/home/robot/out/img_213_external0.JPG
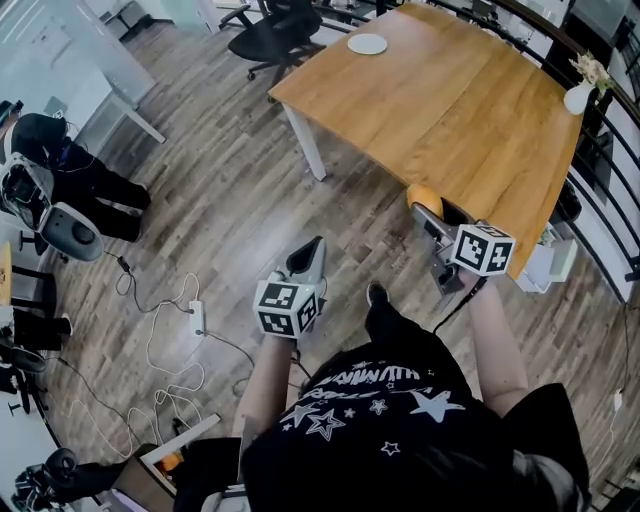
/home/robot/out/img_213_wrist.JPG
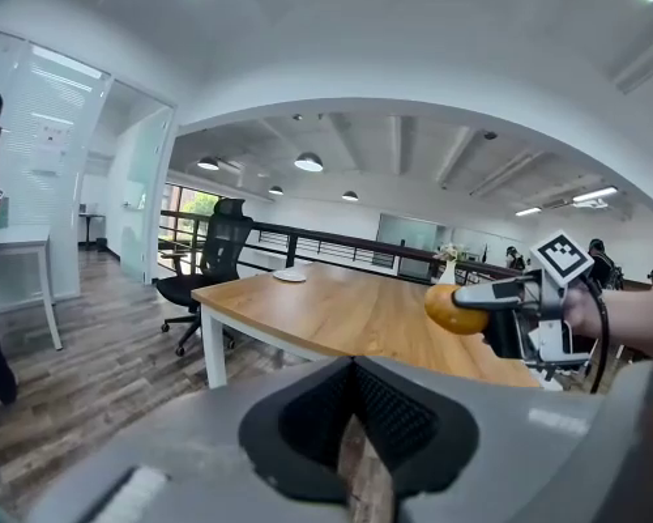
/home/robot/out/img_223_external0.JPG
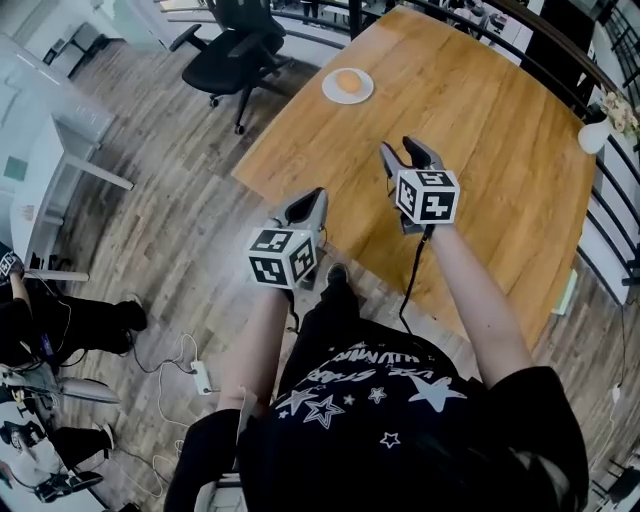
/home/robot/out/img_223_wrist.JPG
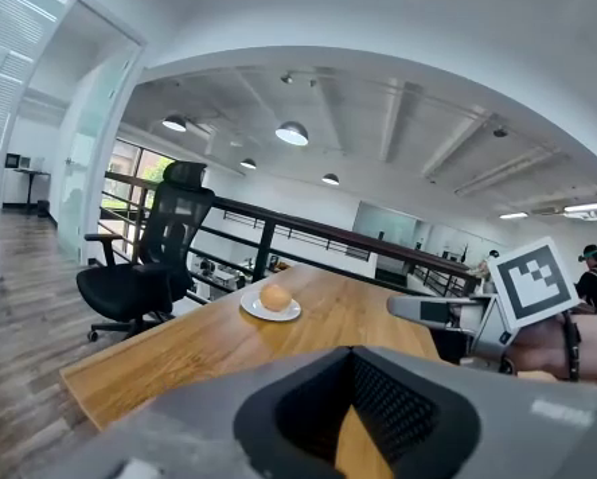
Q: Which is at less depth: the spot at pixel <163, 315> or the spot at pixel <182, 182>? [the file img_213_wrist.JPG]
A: Going with the spot at pixel <163, 315>.
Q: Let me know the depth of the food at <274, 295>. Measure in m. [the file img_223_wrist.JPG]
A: That's 0.48 m.
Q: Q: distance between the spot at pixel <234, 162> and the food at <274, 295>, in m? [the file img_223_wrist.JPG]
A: I get 6.21 m.
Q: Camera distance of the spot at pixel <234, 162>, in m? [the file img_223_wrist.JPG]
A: Approximately 5.90 m.
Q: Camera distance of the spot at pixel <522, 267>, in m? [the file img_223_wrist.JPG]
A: Depth: 0.11 m.
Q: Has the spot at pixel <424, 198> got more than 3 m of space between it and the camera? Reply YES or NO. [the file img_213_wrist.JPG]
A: YES.
